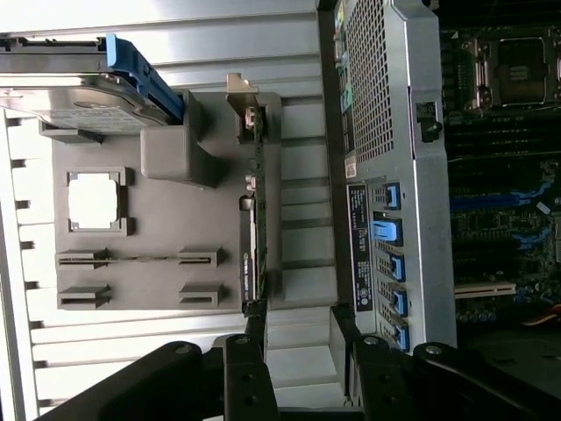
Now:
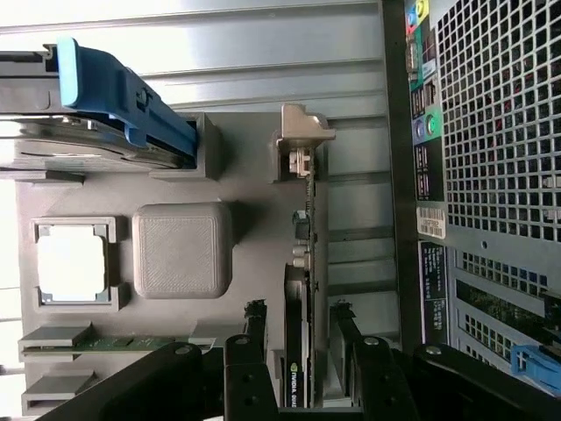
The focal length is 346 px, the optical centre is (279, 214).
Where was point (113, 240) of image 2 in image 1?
[123, 183]
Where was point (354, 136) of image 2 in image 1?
[300, 110]
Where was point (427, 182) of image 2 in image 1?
[348, 140]
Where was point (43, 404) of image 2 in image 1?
[72, 302]
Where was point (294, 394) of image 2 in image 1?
[246, 275]
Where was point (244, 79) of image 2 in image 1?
[219, 68]
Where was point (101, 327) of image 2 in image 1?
[113, 251]
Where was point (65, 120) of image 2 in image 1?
[106, 76]
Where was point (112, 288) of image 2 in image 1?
[122, 219]
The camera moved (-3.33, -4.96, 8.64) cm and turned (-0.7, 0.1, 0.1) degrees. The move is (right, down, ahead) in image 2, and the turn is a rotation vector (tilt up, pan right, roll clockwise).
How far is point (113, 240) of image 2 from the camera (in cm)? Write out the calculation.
Match in image 1: (123, 183)
Lens distortion: small
With the camera's turn undone = (123, 183) rotated by (0.7, -0.1, -0.1) degrees = (122, 179)
Parallax in y = 179 − 240 = -61 px
Pixels from centre = 179 − 214 = -35 px
Depth = (focal length × move down − pixels from centre × move ahead) ÷ parallax = (346 × (-4.96) − (-35) × 8.64) ÷ (-61) = (-1716.16 − (-302.4)) ÷ (-61) = -1413.76 ÷ (-61) = 23.2 cm
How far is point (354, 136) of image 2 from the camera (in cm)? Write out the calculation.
Match in image 1: (300, 110)
Lens distortion: small
With the camera's turn undone = (300, 110) rotated by (0.7, -0.1, -0.1) degrees = (299, 105)
Parallax in x = 299 − 354 = -55 px
Pixels from centre = 299 − 279 = 20 px
Depth = (focal length × move right − pixels from centre × move ahead) ÷ parallax = (346 × (-3.33) − 20 × 8.64) ÷ (-55) = (-1152.18 − 172.8) ÷ (-55) = -1324.98 ÷ (-55) = 24.1 cm
